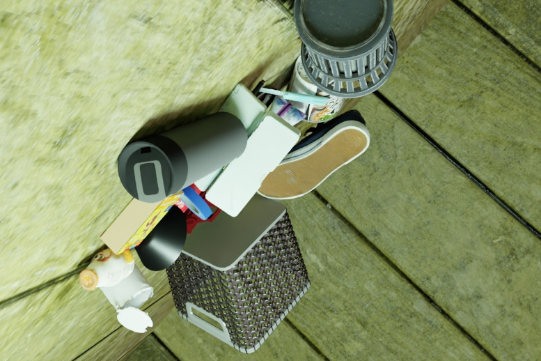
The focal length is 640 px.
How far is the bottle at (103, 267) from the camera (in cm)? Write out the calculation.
Edge pixels: (78, 280), (133, 257)
Real size across the line of sight ≈ 10.1 cm
Size in the image = √((133 - 78)² + (280 - 257)²) = 60 px
Depth = focal length × real size / size in the image = 640 × 10.1 / 60 = 107.7 cm
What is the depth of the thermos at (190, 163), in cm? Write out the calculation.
Edge pixels: (120, 180), (247, 135)
Real size across the line of sight ≈ 19.2 cm
Size in the image = √((247 - 120)² + (180 - 135)²) = 135 px
Depth = focal length × real size / size in the image = 640 × 19.2 / 135 = 91.0 cm
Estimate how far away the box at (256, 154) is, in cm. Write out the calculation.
Edge pixels: (274, 114), (206, 199)
Real size across the line of sight ≈ 17.9 cm
Size in the image = √((274 - 206)² + (199 - 114)²) = 109 px
Depth = focal length × real size / size in the image = 640 × 17.9 / 109 = 105.1 cm
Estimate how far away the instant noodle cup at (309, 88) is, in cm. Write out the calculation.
Edge pixels: (294, 64), (340, 110)
Real size across the line of sight ≈ 13.1 cm
Size in the image = √((340 - 294)² + (110 - 64)²) = 65 px
Depth = focal length × real size / size in the image = 640 × 13.1 / 65 = 129.0 cm
